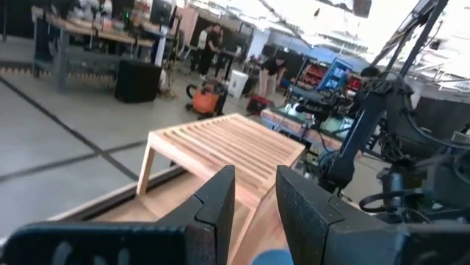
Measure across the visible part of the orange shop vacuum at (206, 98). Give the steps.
Actual size ≈ 53.9 cm
Opposite edges: (192, 101), (226, 96)
Apparent size = √((226 − 192)² + (101 − 96)²) = 34 px
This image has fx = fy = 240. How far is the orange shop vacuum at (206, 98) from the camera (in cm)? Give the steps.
Distance from the camera = focal length × actual size ÷ apparent size = 240 × 53.9 ÷ 34 = 380.5 cm
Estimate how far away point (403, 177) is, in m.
0.41
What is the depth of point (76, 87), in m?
3.35
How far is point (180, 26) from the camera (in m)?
4.88
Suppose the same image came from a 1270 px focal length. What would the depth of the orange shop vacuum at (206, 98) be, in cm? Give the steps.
Distance from the camera = focal length × actual size ÷ apparent size = 1270 × 53.9 ÷ 34 = 2013.3 cm
